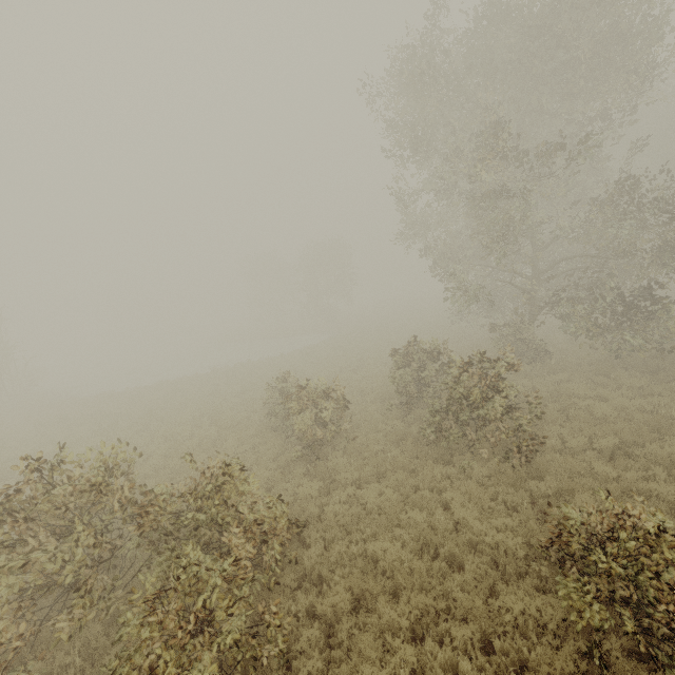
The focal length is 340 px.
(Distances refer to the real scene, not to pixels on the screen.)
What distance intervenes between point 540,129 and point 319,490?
64.6ft

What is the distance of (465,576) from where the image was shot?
5.95 m

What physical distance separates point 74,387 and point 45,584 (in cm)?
3467

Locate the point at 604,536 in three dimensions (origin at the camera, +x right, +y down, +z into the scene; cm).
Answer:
(343, 255, 432)

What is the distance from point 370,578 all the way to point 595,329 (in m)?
13.3

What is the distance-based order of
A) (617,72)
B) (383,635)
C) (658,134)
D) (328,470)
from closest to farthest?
(383,635) < (328,470) < (617,72) < (658,134)

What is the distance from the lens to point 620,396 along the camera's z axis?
11727 mm

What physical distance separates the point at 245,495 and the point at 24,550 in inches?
132

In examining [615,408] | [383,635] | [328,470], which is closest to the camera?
[383,635]

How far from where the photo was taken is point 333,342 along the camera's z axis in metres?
31.2

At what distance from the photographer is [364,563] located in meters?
6.54

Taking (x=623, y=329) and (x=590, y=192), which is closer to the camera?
(x=623, y=329)

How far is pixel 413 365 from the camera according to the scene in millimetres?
12781

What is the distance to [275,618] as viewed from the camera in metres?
4.68

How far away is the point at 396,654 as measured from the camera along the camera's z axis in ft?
16.6

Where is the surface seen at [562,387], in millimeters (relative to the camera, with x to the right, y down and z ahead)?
(8220, 1829, 12320)

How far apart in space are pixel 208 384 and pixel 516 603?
70.7 ft

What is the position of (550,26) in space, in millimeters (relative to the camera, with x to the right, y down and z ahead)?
(7660, -11195, 12164)

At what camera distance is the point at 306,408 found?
36.8 feet

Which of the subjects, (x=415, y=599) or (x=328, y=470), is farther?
(x=328, y=470)

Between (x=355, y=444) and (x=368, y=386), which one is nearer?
(x=355, y=444)
